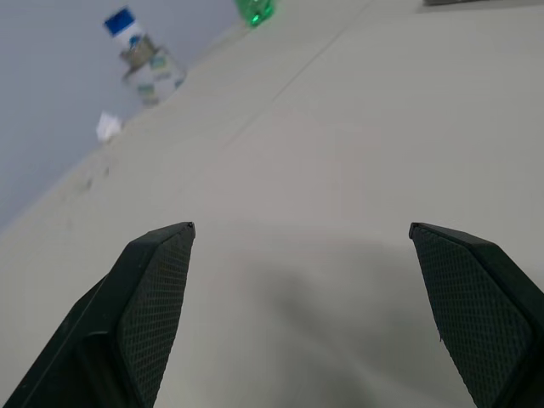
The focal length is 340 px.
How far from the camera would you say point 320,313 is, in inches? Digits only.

5.1

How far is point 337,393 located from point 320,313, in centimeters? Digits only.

2.9

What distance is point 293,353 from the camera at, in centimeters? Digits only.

12.4

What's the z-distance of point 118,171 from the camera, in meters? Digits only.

0.420

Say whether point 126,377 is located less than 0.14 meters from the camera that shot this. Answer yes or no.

Yes.

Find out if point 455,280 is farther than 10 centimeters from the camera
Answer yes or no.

No.

